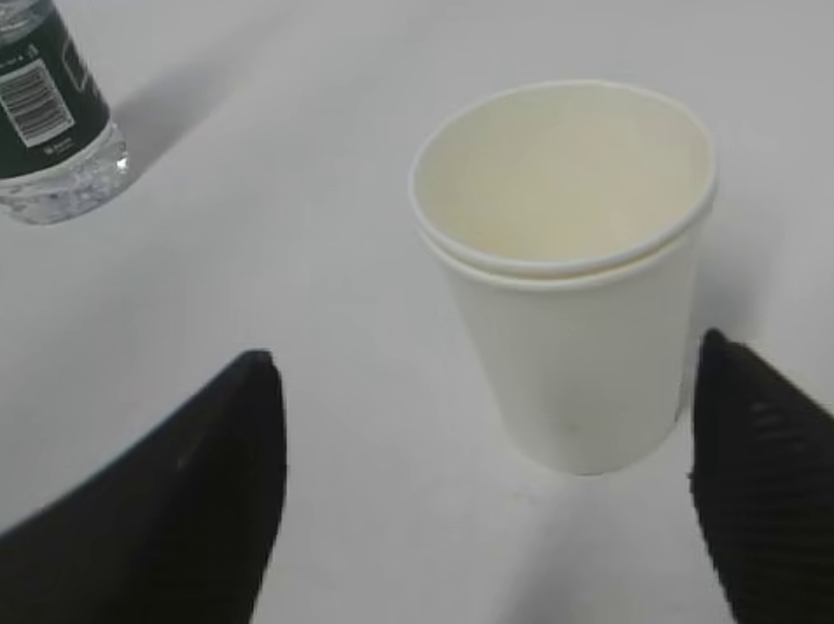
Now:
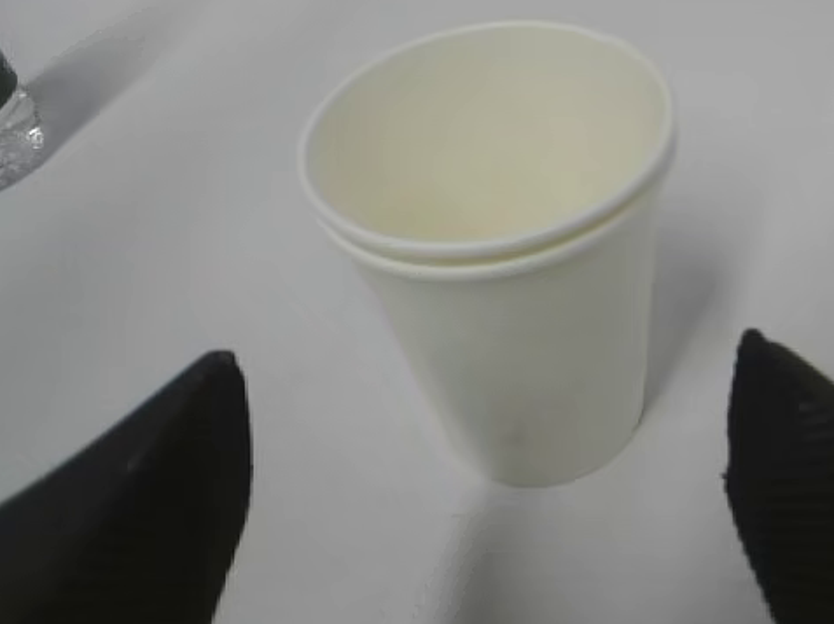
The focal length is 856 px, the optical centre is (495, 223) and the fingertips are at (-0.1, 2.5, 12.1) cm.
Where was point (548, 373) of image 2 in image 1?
[604, 371]
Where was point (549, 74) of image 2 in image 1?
[611, 125]
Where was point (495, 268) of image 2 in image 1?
[565, 283]
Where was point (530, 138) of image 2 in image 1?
[590, 179]
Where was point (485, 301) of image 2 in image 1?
[555, 310]
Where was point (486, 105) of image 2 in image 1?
[555, 149]
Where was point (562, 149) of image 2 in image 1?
[618, 188]
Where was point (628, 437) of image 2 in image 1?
[666, 434]
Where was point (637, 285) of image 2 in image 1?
[682, 299]
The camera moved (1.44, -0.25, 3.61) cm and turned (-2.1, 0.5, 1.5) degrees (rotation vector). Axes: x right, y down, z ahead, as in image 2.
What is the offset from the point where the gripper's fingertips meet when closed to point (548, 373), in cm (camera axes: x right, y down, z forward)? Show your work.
In image 1: (604, 371)
Lens distortion: small
Corrected for the turn = (604, 371) rotated by (2.1, -0.5, -1.5) degrees = (599, 336)
Parallax in x = 599 - 548 = 51 px
Pixels from centre = 599 - 495 = 104 px
Depth = (focal length * move right - pixels from centre * move ahead) / parallax = (856 * 1.44 - 104 * 3.61) / 51 = (1232.64 - 375.44) / 51 = 857.2 / 51 = 16.8 cm
Right of the camera = (x - centre x) * depth / focal length = (548 - 495) * 16.8 / 856 = 1.0 cm
Down from the camera = (y - centre y) * depth / focal length = (373 - 223) * 16.8 / 856 = 2.9 cm
From the fingertips = (right, down, depth) - fingertips = (1.0, 2.9, 16.8) - (-0.1, 2.5, 12.1) = (1.1, 0.4, 4.7) cm
Between the fingers? no
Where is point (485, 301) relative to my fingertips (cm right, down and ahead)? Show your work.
In image 1: (555, 310)
Lens distortion: small
Corrected for the turn = (555, 310) rotated by (2.1, -0.5, -1.5) degrees = (549, 277)
Parallax in x = 549 - 485 = 64 px
Pixels from centre = 549 - 495 = 54 px
Depth = (focal length * move right - pixels from centre * move ahead) / parallax = (856 * 1.44 - 54 * 3.61) / 64 = (1232.64 - 194.94) / 64 = 1037.7 / 64 = 16.2 cm
Right of the camera = (x - centre x) * depth / focal length = (485 - 495) * 16.2 / 856 = -0.2 cm
Down from the camera = (y - centre y) * depth / focal length = (301 - 223) * 16.2 / 856 = 1.5 cm
From the fingertips = (right, down, depth) - fingertips = (-0.2, 1.5, 16.2) - (-0.1, 2.5, 12.1) = (-0.1, -1.0, 4.1) cm
Between the fingers? no
